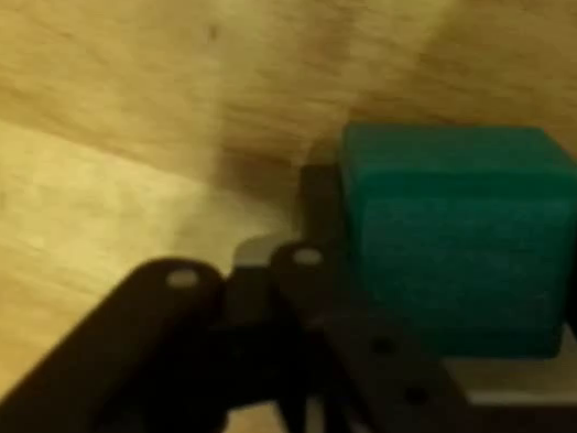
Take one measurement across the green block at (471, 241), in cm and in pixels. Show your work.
Actual size ≈ 3.9 cm
Endpoints: (350, 239), (575, 244)
Size in the image = √((575 − 350)² + (244 − 239)²) = 225 px
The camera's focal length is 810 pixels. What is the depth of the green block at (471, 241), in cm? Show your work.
Depth = focal length × actual size / size in the image = 810 × 3.9 / 225 = 14.0 cm
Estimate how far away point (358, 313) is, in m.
0.10
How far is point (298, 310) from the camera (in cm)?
10.9
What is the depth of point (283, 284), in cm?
11.8
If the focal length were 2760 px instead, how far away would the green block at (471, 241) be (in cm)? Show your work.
Depth = focal length × actual size / size in the image = 2760 × 3.9 / 225 = 47.8 cm
